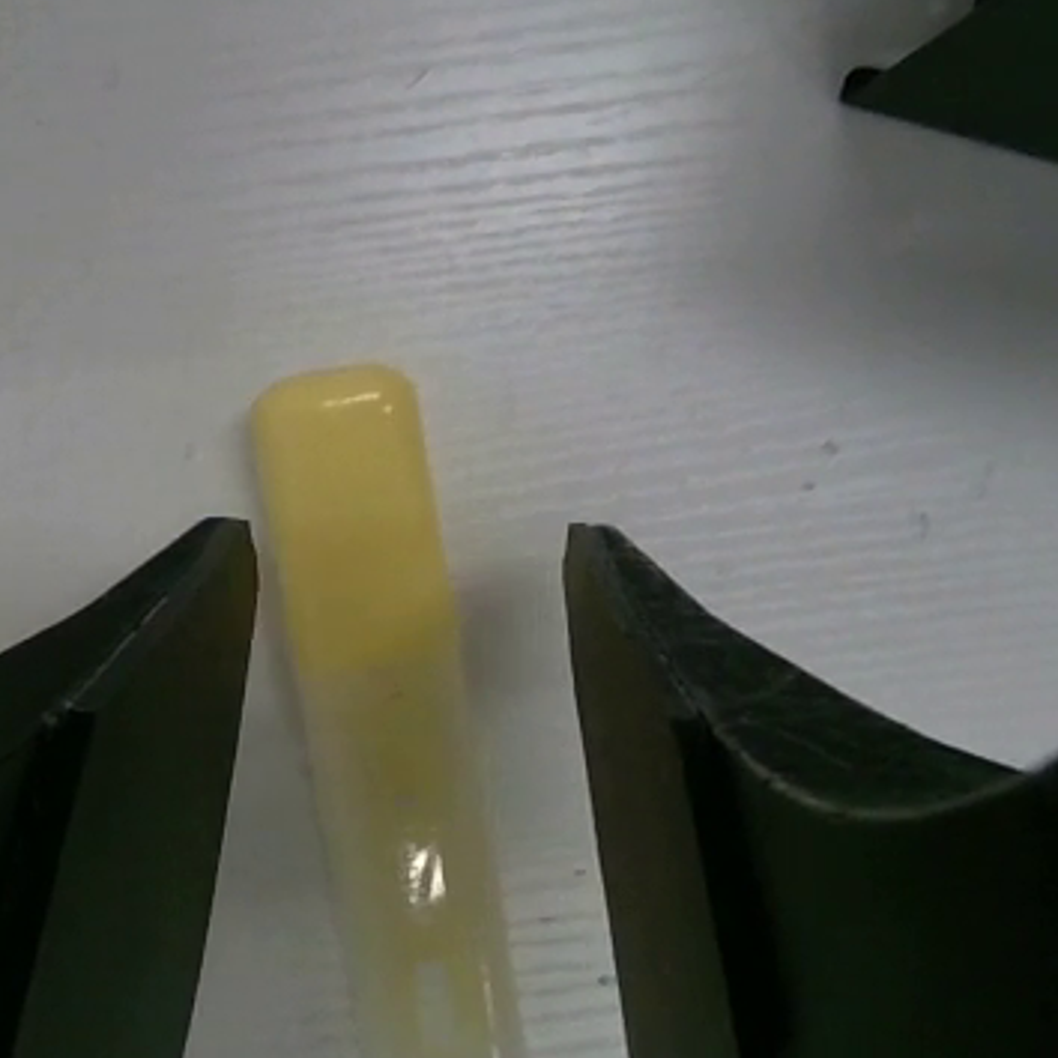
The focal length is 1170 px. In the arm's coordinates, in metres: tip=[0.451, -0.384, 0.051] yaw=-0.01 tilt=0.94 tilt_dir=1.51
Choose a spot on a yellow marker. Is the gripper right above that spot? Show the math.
Yellow marker: at (372, 700)
Where the gripper would land: (401, 537)
Offset right in the image ≈ -0.005 m
Offset up in the image ≈ -0.024 m
Image right, in the arm's axes = (cos(yaw), sin(yaw)) = (cos(-0.01), sin(-0.01)) = (1.000, -0.010)
Image up, in the arm's axes = (-sin(yaw), cos(yaw)) = (0.010, 1.000)
Move = offset right · image right + offset up · image up = -0.005 · (1.000, -0.010) + (-0.024) · (0.010, 1.000) = (-0.005, -0.024) m
Goal = tip + move = (0.451, -0.384) + (-0.005, -0.024) = (0.446, -0.408) m
Distance to move = √((-0.005)² + (-0.024)²) = 0.025 m
Lined up (within 0.02 m)? 0.025 ≥ 0.02, so no
